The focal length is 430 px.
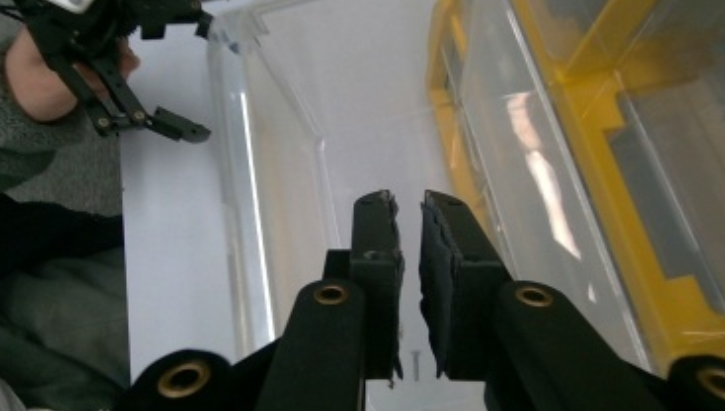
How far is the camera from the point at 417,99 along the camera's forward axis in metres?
0.426

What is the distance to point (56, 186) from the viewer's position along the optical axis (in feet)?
3.602

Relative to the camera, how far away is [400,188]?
400 mm

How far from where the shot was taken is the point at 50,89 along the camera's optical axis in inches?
12.25

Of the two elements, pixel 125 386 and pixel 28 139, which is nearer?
pixel 28 139

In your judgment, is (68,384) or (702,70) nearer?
(702,70)

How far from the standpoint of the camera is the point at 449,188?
0.396m

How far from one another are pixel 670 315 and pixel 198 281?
0.345 metres

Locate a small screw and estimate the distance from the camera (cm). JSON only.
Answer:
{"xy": [415, 364], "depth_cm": 35.1}

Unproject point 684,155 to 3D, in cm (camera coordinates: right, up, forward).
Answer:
(11.4, 1.8, 15.1)

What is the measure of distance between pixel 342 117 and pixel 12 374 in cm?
40.7

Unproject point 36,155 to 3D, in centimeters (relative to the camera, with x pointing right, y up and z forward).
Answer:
(-27.2, 4.2, 35.5)

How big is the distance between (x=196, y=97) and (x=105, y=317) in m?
0.246

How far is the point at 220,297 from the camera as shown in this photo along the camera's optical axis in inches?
14.87

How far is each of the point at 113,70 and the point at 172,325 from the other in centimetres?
21.2

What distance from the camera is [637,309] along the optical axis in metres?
0.155

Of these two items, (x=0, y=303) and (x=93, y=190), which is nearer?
(x=0, y=303)

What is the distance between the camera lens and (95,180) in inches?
42.95
